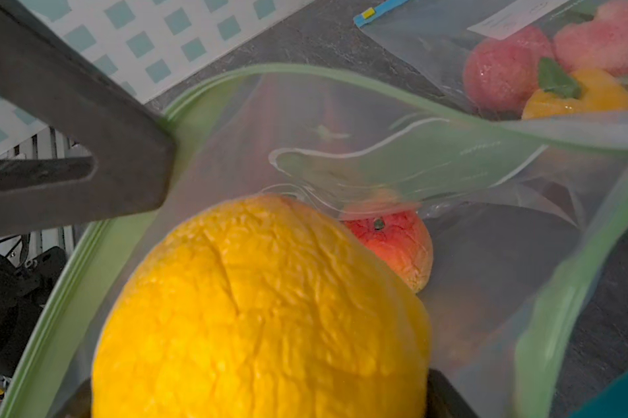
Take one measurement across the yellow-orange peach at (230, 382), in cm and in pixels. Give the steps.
Actual span ≈ 6.2 cm
Opposite edges: (91, 382), (427, 382)
Span in the image = 427 - 91 = 336 px
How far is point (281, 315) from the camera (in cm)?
7.5
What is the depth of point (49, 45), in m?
0.085
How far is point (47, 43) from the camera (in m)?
0.085
